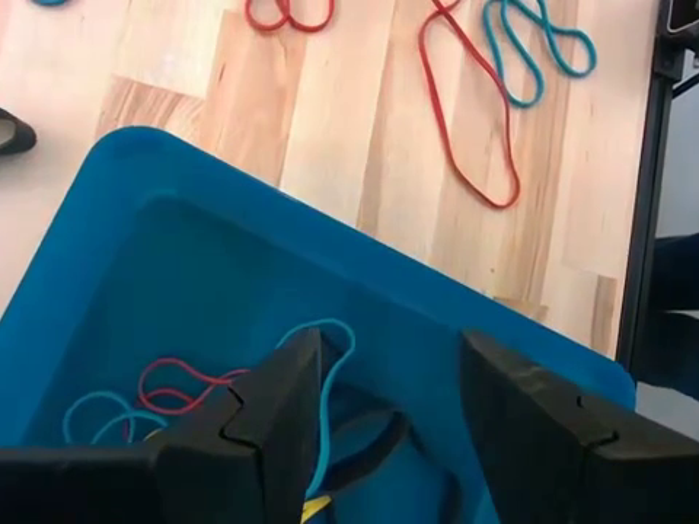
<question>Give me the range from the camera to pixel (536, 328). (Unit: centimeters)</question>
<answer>21.2 centimeters</answer>
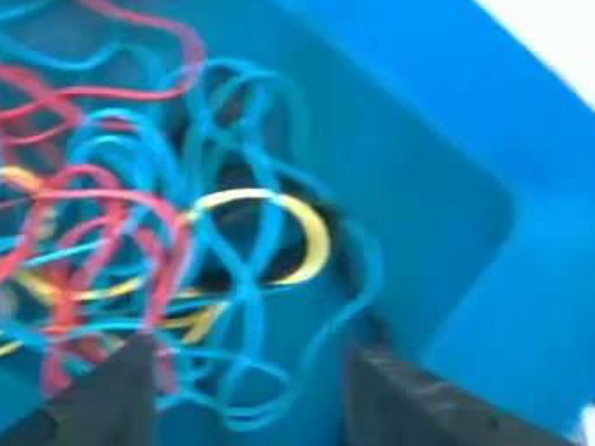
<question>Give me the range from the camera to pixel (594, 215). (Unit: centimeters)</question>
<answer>21.7 centimeters</answer>
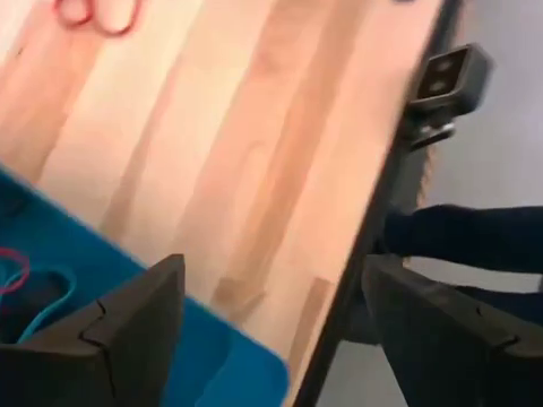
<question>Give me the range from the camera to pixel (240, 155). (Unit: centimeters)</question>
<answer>26.5 centimeters</answer>
